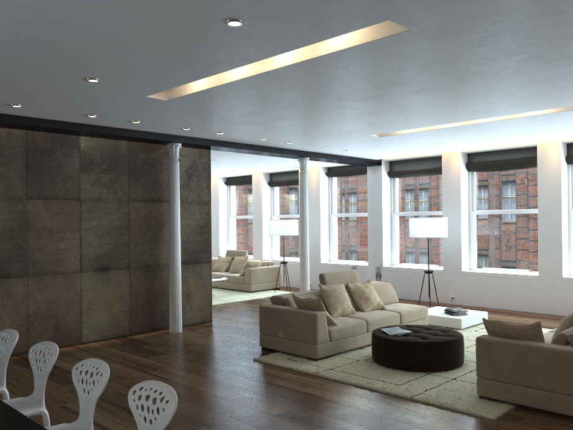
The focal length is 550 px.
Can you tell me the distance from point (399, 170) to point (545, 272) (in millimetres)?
3736

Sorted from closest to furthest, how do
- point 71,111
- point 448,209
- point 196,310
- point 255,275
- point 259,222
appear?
1. point 71,111
2. point 196,310
3. point 448,209
4. point 255,275
5. point 259,222

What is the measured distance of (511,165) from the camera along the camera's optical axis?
408 inches

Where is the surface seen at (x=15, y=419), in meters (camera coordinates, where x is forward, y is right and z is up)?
(2.64, -1.31, -0.99)

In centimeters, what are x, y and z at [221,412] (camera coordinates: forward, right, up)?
(485, -58, -174)

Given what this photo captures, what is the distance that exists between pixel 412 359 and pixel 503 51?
3.32 m

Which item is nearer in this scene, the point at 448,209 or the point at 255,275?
the point at 448,209

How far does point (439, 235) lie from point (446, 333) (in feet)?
12.6

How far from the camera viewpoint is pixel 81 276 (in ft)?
25.0

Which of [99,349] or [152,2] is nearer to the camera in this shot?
[152,2]

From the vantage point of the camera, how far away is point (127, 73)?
4858mm

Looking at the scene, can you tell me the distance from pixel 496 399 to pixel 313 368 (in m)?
1.99

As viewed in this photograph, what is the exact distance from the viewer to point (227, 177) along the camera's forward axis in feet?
52.6

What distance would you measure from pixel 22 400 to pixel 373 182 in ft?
31.0

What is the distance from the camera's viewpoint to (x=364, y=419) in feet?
15.3

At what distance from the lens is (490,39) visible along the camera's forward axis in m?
4.08

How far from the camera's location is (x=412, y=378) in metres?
5.78

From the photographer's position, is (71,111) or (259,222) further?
(259,222)

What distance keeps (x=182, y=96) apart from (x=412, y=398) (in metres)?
3.76

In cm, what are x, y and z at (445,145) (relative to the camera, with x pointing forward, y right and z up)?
(980, 281, 123)

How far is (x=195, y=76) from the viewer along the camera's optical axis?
4975mm

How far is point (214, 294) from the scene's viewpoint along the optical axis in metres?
12.8

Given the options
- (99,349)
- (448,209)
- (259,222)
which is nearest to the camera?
(99,349)
